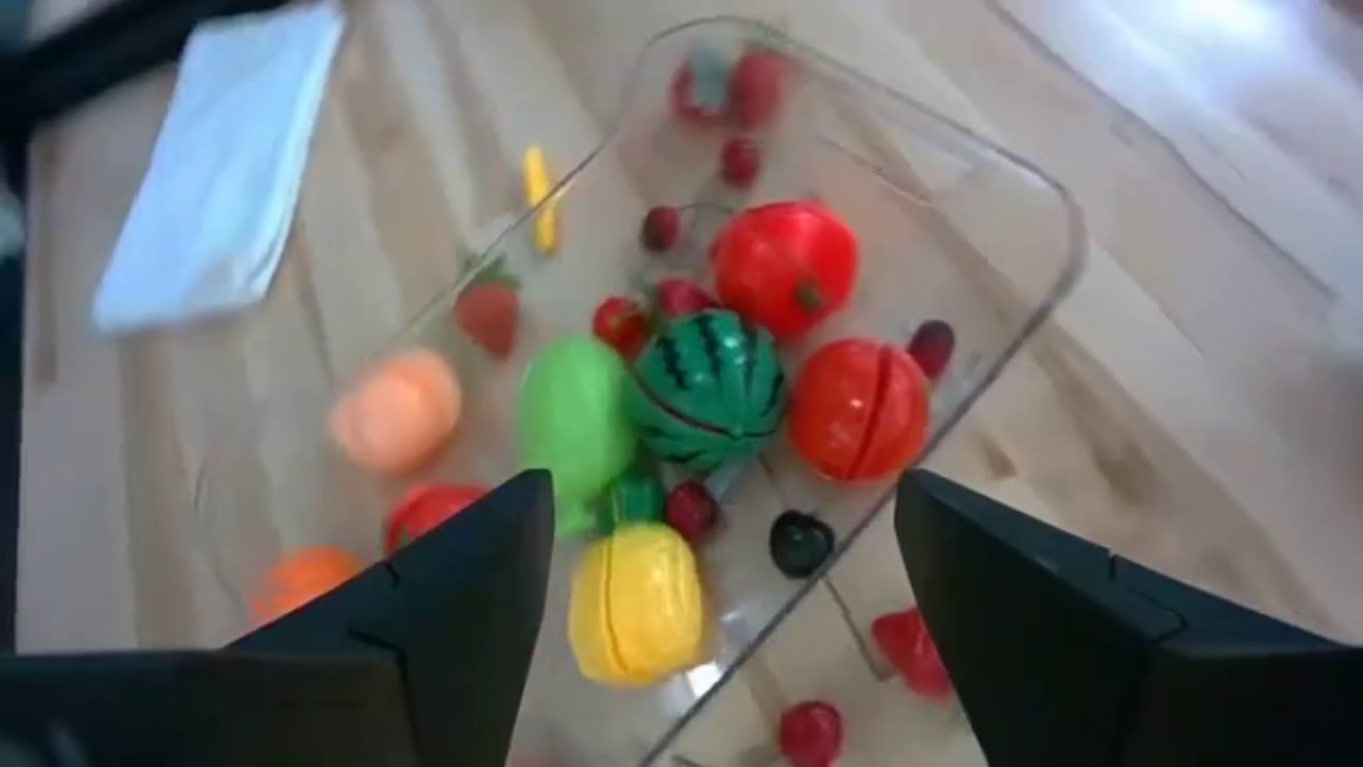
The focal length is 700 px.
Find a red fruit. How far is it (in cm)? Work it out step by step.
Position in the image: (812, 721)
Edges: (778, 733), (842, 733)
Apparent size = 842 − 778 = 64 px
True size ≈ 2.2 cm
Depth = focal length × true size ÷ apparent size = 700 × 2.2 ÷ 64 = 24.1 cm
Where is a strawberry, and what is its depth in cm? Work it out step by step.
Position in the image: (490, 297)
Edges: (469, 284), (516, 331)
Apparent size = √((516 − 469)² + (331 − 284)²) = 66 px
True size ≈ 3.1 cm
Depth = focal length × true size ÷ apparent size = 700 × 3.1 ÷ 66 = 32.9 cm
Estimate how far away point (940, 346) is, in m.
0.28
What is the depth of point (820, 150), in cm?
35.2
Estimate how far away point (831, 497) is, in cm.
28.3
